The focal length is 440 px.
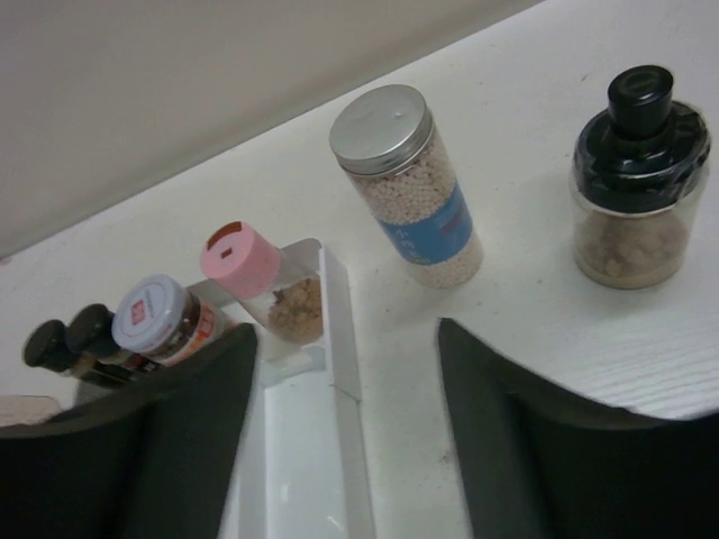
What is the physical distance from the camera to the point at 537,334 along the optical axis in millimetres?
297

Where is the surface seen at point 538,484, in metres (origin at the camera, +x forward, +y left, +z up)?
(0.064, -0.026, -0.031)

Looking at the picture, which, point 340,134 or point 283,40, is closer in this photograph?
point 340,134

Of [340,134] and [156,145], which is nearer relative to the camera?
[340,134]

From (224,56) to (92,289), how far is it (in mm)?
333

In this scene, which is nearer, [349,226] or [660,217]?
[660,217]

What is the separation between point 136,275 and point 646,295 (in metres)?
0.522

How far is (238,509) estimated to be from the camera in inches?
11.56

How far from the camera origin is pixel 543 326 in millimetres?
298

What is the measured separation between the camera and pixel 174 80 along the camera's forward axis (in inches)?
20.86

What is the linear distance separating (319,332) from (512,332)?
6.00 inches

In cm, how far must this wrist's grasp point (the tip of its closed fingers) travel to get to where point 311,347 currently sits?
18.1

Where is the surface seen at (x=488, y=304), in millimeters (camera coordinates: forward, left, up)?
(322, -92, -23)

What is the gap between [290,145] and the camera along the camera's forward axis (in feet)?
1.746

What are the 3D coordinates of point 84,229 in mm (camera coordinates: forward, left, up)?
(651, 412, 65)

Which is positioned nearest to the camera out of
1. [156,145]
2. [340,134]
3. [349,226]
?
[340,134]

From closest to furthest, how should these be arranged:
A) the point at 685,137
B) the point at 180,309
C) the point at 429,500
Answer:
the point at 685,137, the point at 429,500, the point at 180,309

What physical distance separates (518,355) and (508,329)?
0.020 meters

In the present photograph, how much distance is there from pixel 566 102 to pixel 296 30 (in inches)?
11.98

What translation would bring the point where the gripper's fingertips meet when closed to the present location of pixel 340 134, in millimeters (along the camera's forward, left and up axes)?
(100, 7, 98)

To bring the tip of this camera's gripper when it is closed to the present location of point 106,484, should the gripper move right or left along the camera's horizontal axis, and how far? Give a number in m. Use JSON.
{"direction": "left", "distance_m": 0.032}

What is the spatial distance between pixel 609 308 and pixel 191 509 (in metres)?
0.278

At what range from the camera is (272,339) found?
39.0 centimetres

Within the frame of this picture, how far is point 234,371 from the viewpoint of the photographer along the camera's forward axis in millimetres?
123

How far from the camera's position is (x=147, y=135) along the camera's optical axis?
23.39 inches

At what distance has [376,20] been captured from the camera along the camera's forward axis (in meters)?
0.497

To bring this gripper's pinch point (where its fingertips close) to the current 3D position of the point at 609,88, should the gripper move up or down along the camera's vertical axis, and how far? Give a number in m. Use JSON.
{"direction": "up", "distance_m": 0.103}
